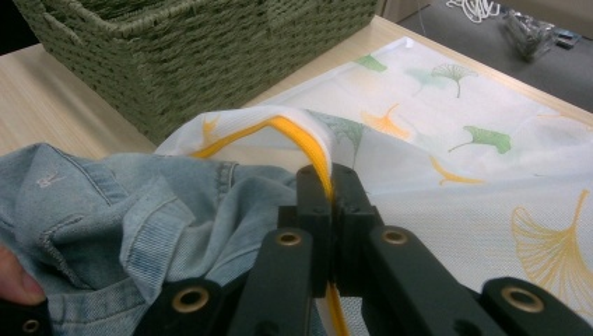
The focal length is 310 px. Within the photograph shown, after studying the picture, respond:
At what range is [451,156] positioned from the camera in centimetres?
31.0

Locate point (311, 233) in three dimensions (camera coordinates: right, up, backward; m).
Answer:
(0.004, -0.017, -0.078)

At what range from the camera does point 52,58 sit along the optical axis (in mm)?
367

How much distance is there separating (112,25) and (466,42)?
1.963m

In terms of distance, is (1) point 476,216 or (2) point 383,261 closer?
(2) point 383,261

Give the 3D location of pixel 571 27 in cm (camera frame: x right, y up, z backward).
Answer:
(105.8, 54.0, -116.4)

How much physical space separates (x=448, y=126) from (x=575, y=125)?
6.20 inches

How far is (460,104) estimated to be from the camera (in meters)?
0.361

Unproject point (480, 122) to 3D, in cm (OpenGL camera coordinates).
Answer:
(20.9, 5.1, -34.3)

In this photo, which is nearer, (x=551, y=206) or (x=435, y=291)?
(x=435, y=291)

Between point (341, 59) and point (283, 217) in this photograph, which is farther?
point (341, 59)

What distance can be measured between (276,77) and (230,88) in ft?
0.229

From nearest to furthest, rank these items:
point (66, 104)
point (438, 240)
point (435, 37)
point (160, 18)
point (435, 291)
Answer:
point (435, 291)
point (160, 18)
point (438, 240)
point (66, 104)
point (435, 37)

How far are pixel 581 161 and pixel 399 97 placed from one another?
0.197 metres

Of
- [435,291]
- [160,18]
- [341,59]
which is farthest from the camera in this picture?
[341,59]

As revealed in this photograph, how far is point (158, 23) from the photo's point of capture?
216 millimetres

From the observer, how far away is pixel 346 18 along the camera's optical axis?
1.325ft

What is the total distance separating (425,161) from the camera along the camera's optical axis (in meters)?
0.302

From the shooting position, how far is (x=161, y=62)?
23.5 cm

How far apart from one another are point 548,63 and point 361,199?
7.018 ft

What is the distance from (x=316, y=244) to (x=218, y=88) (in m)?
0.252

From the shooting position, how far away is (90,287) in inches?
6.57

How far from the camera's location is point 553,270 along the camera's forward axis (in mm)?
240
